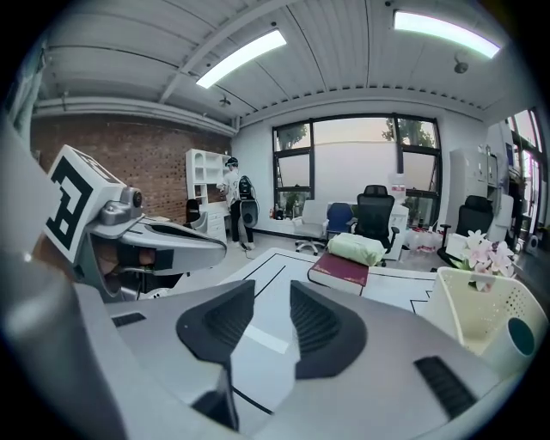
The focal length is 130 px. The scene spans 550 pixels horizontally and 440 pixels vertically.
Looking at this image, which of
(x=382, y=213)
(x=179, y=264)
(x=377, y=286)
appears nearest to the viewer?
(x=179, y=264)

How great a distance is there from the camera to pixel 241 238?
2.471 meters

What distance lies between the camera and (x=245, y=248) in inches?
93.52

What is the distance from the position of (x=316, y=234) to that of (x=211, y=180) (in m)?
2.342

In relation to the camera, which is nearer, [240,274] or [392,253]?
[240,274]

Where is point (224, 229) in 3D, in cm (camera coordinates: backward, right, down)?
(-250.0, -100.1, 21.2)

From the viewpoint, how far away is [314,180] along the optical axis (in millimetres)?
2600

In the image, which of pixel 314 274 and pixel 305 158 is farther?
pixel 305 158

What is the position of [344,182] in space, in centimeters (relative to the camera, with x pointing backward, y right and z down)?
(-232.6, 135.6, -70.1)

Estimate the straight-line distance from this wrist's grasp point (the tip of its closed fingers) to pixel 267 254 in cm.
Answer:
44.2

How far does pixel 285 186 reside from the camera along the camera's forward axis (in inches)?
117.40

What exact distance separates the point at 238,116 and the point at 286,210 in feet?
8.438

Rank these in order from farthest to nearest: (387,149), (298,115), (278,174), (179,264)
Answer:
(278,174) > (298,115) > (387,149) > (179,264)

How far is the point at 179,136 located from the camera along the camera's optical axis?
1.987 metres

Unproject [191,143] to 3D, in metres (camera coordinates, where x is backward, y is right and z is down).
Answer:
(-2.221, -1.745, -1.574)

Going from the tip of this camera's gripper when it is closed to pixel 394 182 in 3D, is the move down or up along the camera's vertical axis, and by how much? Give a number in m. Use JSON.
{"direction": "up", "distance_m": 0.569}

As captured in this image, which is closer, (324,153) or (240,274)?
(240,274)

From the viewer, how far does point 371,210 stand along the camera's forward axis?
60.71 inches

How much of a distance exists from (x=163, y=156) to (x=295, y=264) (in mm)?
2847

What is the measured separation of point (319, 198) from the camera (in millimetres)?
2634

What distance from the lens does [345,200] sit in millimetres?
2373

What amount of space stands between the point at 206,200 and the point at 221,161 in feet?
3.104

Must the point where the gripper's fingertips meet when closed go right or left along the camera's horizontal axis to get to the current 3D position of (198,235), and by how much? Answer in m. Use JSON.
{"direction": "left", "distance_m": 0.084}

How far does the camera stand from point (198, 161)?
2.184 m

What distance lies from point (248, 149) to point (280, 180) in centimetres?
109.2

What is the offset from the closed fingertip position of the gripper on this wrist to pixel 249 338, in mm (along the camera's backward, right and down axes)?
(-91, -42, 180)

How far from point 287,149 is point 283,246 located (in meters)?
2.094
